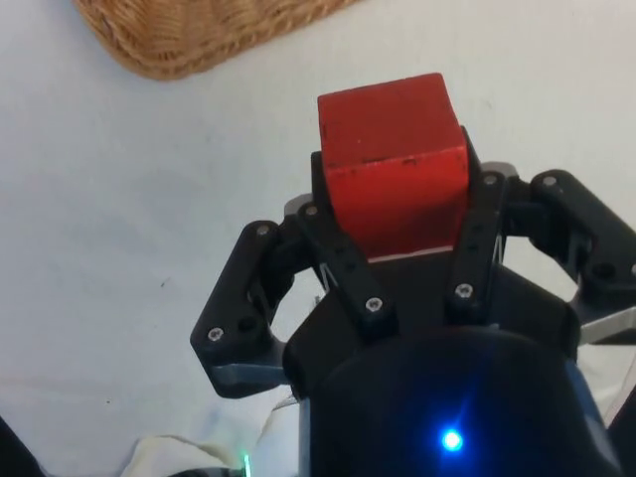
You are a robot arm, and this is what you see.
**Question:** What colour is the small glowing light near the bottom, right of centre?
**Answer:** The small glowing light is blue.

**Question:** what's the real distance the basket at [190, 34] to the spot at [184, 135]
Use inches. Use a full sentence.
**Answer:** distance from the basket at [190, 34] to the spot at [184, 135] is roughly 4.6 inches

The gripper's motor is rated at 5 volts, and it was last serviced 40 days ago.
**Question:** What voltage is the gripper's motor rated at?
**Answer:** The gripper's motor is rated at 5 volts.

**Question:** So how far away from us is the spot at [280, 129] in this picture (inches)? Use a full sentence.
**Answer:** Along the camera's viewing axis, the spot at [280, 129] is 19.4 inches out.

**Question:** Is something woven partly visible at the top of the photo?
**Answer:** Yes, part of something woven is visible at the top.

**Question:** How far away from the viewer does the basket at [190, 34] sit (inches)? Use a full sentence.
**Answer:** The z-distance from the camera to the basket at [190, 34] is 14.9 inches.

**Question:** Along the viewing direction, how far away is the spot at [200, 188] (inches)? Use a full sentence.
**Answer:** The spot at [200, 188] is at a depth of 20.5 inches.

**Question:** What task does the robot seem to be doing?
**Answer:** Picking up or moving a block

